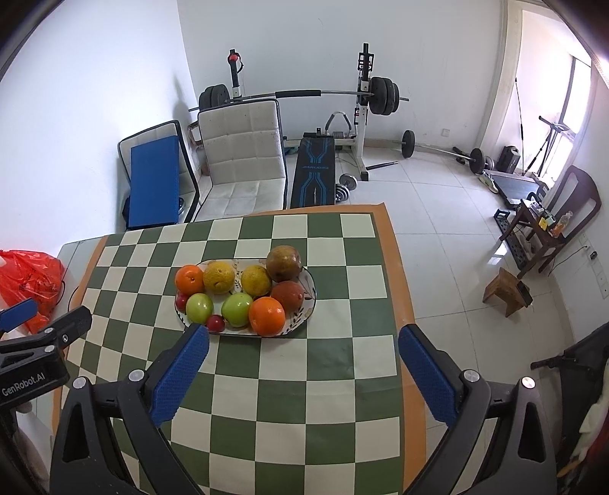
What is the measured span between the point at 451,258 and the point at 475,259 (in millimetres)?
225

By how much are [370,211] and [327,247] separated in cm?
16.5

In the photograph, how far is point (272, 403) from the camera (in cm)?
33.0

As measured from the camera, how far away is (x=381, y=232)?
0.524 meters

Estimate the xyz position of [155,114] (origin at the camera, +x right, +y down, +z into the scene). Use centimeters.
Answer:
(-102.3, -99.7, 116.2)

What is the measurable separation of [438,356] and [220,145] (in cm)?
120.0

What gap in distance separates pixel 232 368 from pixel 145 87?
5.590ft

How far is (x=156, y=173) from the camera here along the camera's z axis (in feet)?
3.034

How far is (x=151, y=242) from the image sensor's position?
0.546 metres

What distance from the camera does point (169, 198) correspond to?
3.141 ft

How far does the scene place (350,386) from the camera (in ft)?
1.118

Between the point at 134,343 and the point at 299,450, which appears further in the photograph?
the point at 134,343

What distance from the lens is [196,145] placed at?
5.783 ft

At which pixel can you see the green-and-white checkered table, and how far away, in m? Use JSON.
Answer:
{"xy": [335, 354], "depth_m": 0.375}

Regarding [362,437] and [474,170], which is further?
[474,170]

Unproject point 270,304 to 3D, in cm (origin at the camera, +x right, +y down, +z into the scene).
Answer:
(-4.9, 7.1, 35.7)

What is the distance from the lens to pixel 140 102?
0.965m

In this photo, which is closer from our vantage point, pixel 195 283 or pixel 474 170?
pixel 195 283

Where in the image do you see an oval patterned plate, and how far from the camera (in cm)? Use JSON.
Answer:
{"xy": [311, 301], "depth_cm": 40.9}

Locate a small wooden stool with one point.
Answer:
(508,291)
